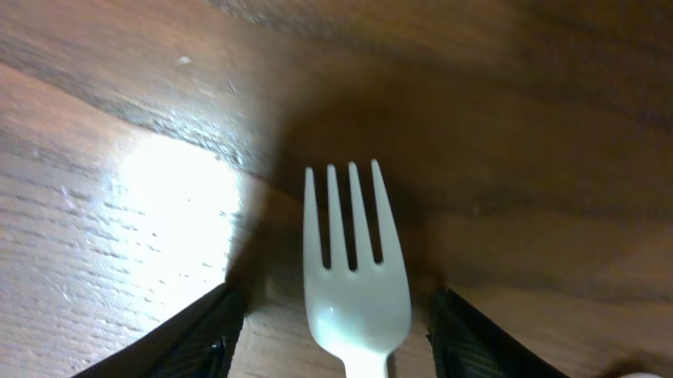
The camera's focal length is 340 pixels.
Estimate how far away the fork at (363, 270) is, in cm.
8.4
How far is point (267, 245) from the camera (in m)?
0.090
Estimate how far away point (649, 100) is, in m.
0.076
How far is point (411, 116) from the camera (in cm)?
7.8
